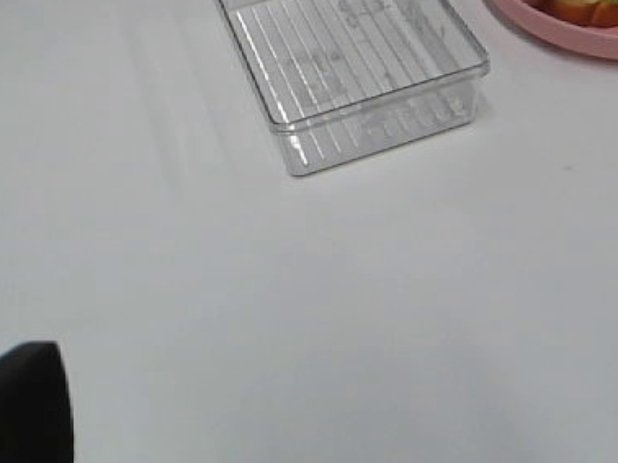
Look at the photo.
Q1. what depth is the spot at <452, 67> at
A. 20.1 in B. 5.8 in C. 10.8 in
A1. A.

Q2. Is the spot at <326, 390> more remote from the camera than the spot at <327, 215>?
A. Yes B. No
A2. B.

Q3. Compute the norm of the vector from the spot at <216, 185> to the spot at <327, 215>.
A. 5.5 in B. 2.8 in
A3. B.

Q4. So is the spot at <443, 234> further from the camera than 40 in, would you say?
A. No B. Yes
A4. A.

Q5. What depth would a depth sensor at the camera report for the spot at <216, 185>?
A. 18.8 in B. 13.0 in
A5. A.

